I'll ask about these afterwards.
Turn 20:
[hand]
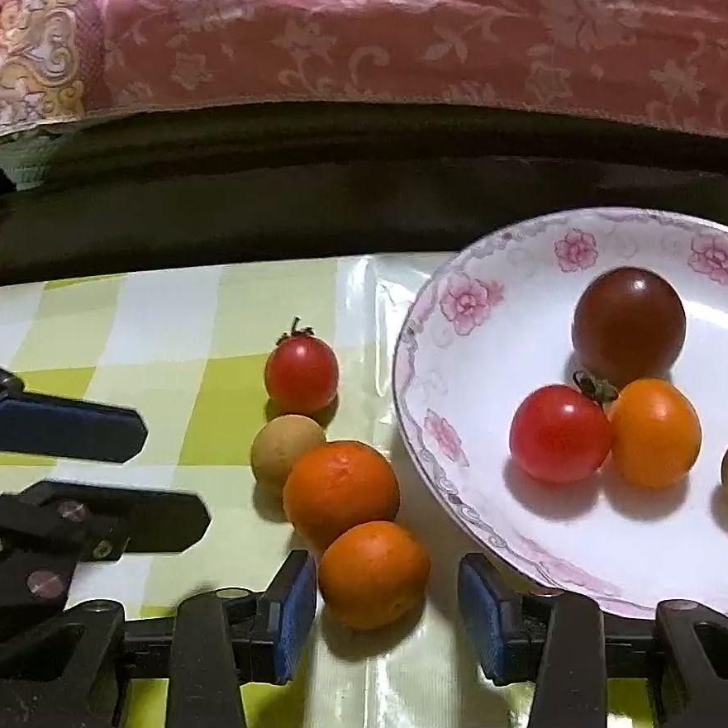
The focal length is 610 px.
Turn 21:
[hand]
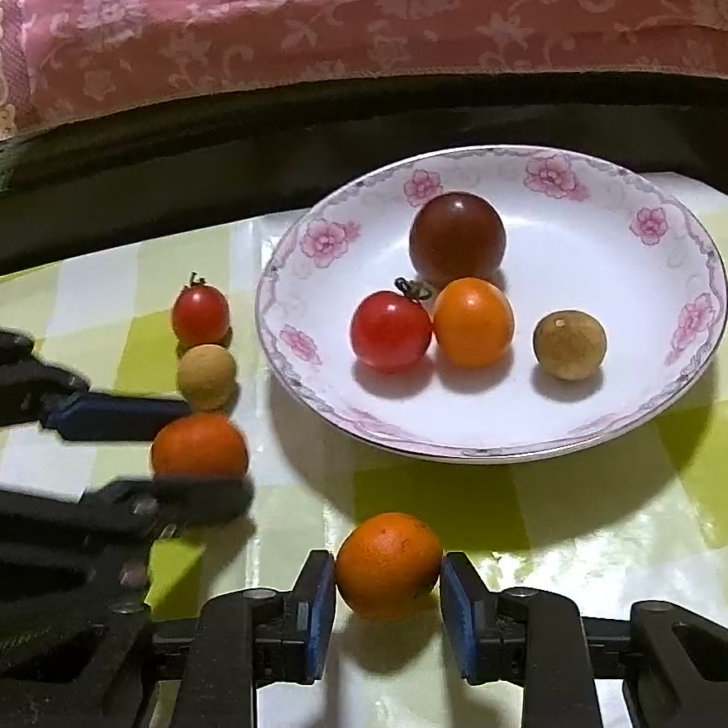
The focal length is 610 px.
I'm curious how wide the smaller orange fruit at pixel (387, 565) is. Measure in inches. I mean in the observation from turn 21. 0.9
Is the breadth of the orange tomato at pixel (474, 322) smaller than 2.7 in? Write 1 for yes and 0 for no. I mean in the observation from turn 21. 1
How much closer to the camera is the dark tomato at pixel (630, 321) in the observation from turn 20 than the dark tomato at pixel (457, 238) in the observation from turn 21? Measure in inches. 1.8
